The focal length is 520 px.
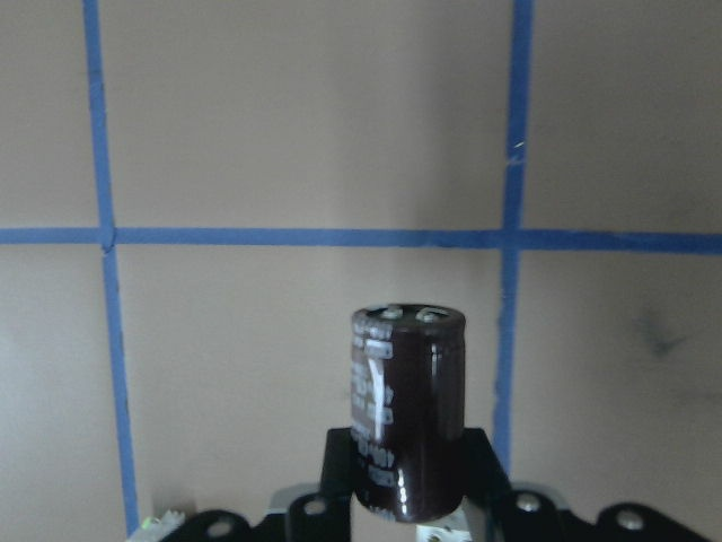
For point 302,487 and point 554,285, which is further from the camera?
point 302,487

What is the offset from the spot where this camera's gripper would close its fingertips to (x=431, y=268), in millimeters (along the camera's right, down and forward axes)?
(24, -60, 125)

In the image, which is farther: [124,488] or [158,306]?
[124,488]

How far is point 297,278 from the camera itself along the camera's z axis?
301mm

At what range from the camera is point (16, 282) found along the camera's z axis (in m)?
0.33

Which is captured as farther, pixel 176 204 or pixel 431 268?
pixel 176 204

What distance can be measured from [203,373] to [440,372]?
0.23 meters

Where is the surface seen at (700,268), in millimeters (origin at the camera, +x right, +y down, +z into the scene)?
(168, -1, 262)

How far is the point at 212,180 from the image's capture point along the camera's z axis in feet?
0.98

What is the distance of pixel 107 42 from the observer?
298 mm

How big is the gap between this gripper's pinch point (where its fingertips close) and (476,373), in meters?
0.14

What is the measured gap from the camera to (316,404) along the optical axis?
311mm

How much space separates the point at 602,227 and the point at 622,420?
0.10m

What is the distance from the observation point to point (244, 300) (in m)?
0.31

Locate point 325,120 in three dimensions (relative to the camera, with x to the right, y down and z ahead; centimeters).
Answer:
(-2.2, -8.1, 28.3)

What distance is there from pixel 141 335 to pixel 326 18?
0.709 ft

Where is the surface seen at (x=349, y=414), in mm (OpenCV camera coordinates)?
(-10, 85, 306)

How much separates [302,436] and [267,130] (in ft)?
0.59

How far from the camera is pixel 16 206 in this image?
0.33 metres

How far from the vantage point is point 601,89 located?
257 millimetres

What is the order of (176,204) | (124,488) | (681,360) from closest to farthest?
(681,360)
(176,204)
(124,488)

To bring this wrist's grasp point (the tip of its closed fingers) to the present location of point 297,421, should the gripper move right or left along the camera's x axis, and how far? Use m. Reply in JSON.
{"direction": "left", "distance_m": 0.053}

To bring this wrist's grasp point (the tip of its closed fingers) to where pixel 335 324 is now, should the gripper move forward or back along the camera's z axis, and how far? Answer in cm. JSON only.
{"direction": "forward", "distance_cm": 14.1}

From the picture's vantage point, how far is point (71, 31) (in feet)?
0.99

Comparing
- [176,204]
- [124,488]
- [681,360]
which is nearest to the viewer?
[681,360]

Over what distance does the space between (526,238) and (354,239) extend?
0.09 metres

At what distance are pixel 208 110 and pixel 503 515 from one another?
261 mm
